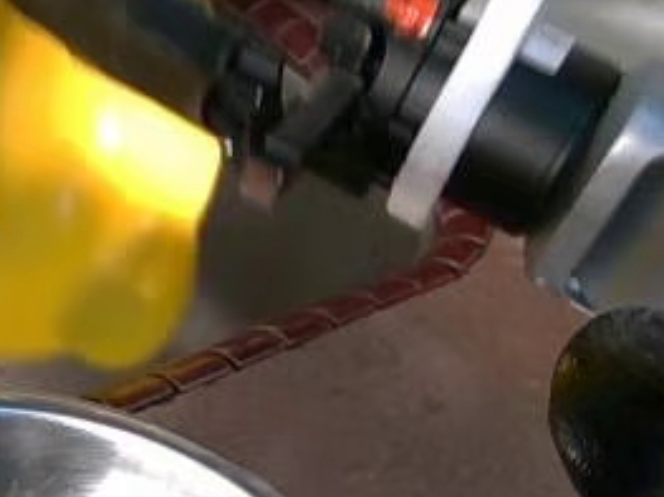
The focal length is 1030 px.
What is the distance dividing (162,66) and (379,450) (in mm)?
110

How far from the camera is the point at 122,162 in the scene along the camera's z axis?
281mm

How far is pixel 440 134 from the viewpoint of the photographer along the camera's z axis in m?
0.224

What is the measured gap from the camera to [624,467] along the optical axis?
96 mm

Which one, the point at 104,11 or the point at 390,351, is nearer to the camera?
the point at 104,11

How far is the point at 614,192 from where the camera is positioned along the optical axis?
226mm

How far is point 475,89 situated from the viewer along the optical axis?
220mm

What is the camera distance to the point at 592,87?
23.2cm

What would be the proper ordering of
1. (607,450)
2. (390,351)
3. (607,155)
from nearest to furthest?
(607,450), (607,155), (390,351)

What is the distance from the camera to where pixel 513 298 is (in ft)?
1.114

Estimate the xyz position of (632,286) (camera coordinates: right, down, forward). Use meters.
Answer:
(0.065, 0.008, 0.236)

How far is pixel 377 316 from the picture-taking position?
0.305 m

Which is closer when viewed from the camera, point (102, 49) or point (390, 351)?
point (102, 49)

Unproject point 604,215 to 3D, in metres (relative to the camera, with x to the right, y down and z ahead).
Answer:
(0.057, -0.007, 0.229)

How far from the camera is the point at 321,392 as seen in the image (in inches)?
10.56

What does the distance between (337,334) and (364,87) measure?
0.091 m

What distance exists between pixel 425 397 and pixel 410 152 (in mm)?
84

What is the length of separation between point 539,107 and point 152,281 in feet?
0.379

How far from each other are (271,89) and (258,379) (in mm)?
81

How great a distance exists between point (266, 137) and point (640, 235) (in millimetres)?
84

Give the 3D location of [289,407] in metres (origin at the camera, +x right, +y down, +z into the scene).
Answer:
(-0.012, 0.040, 0.258)

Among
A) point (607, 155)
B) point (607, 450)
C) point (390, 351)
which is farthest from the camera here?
point (390, 351)

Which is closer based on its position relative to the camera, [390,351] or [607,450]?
[607,450]
